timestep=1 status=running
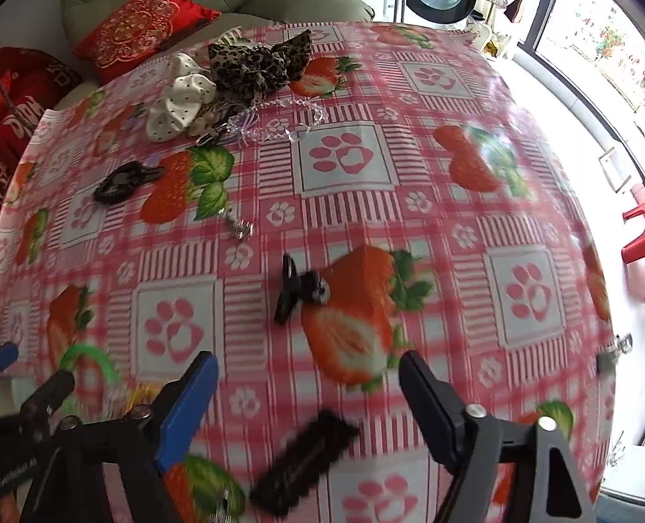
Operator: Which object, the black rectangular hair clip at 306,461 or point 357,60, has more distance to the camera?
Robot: Point 357,60
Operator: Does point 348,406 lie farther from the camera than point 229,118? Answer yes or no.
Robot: No
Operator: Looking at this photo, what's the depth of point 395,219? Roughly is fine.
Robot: 184 millimeters
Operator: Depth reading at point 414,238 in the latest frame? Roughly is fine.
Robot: 179 millimeters
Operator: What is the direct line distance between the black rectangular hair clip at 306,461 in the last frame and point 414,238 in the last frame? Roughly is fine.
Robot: 156 millimeters
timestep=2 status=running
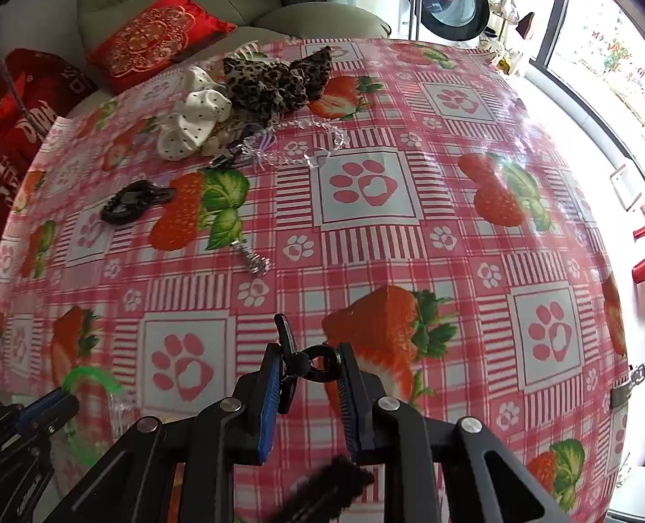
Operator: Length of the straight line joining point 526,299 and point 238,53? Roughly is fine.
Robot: 341 millimeters
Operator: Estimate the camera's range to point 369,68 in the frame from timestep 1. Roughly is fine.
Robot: 250 millimeters
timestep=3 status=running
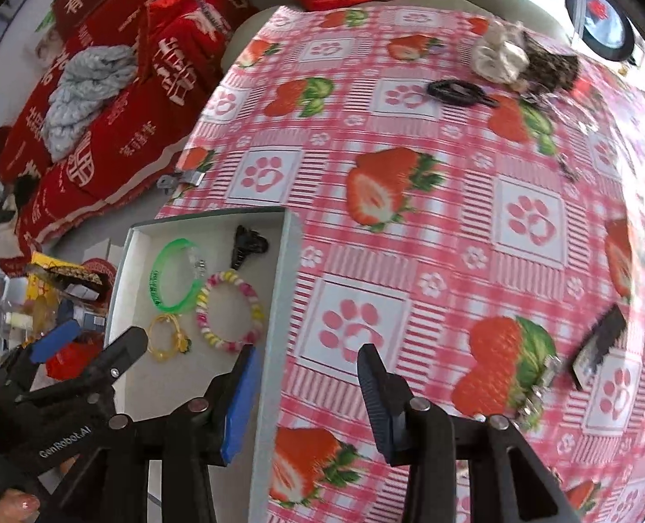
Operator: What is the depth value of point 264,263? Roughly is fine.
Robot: 231 millimeters
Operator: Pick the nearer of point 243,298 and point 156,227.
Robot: Point 243,298
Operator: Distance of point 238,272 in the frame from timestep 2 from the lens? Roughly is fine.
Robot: 175 millimeters
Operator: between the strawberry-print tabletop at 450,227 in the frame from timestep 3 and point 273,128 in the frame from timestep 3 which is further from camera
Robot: Point 273,128 in the frame from timestep 3
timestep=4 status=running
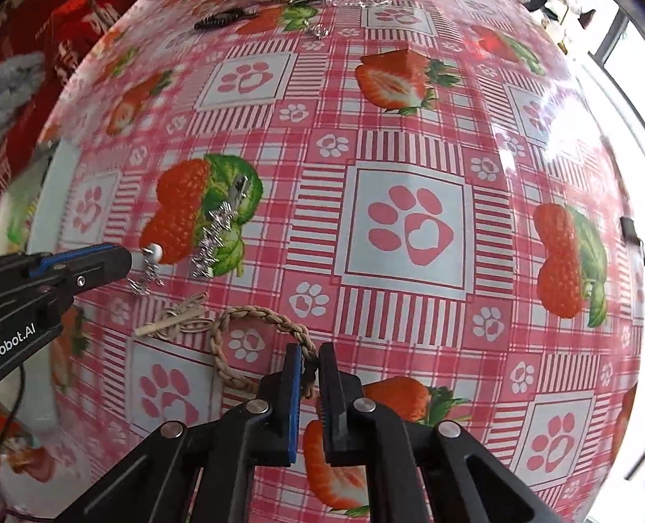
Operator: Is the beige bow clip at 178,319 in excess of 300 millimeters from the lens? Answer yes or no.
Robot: No
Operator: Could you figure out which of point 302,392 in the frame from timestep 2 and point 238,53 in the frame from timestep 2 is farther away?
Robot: Point 238,53 in the frame from timestep 2
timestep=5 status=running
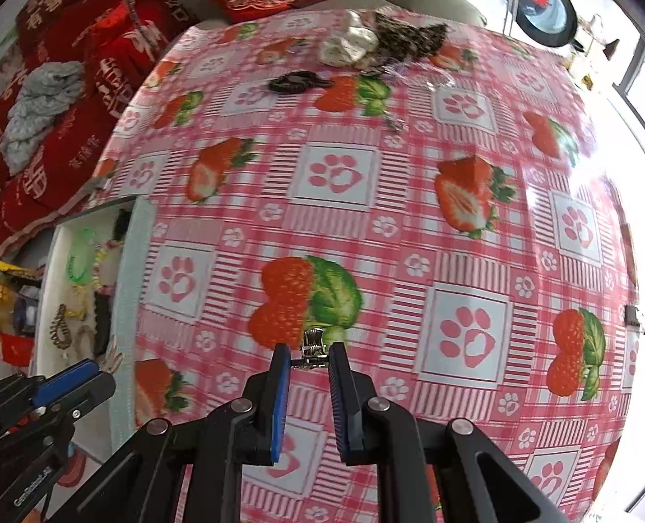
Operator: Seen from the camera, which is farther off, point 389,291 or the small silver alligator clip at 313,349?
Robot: Point 389,291
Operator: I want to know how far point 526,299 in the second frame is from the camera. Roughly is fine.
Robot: 155 millimeters
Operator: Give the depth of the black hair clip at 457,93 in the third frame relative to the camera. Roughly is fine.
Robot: 228 millimeters
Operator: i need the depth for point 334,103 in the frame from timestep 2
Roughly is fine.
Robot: 240 millimeters
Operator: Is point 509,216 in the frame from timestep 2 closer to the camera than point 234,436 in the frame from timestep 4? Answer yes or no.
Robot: No
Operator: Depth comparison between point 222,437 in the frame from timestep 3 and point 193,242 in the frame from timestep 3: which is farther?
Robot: Point 193,242 in the frame from timestep 3
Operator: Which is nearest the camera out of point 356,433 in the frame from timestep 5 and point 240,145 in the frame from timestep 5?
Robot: Point 356,433 in the frame from timestep 5
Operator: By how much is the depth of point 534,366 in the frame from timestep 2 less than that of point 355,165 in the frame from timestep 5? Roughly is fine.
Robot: 108 millimeters
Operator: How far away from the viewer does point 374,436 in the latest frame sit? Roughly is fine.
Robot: 70 millimeters
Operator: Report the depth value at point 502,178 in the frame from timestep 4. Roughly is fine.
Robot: 146 millimeters
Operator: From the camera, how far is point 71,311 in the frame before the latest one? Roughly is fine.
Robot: 157 millimeters
